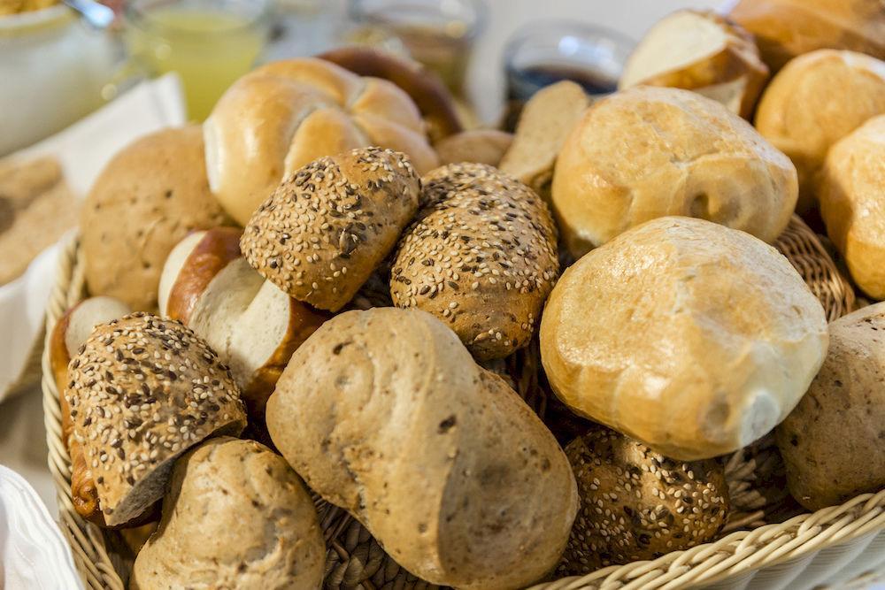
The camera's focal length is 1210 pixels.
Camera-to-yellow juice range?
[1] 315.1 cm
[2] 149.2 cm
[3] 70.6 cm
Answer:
3
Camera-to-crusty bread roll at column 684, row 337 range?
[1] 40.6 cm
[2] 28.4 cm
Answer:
1
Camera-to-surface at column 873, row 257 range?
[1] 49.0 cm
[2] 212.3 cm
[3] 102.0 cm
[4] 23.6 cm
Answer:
1
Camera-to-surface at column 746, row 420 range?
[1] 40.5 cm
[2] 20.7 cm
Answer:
1
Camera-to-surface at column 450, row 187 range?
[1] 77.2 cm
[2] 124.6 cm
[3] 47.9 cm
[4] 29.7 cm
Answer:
3
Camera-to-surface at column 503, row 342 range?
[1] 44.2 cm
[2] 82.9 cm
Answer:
1
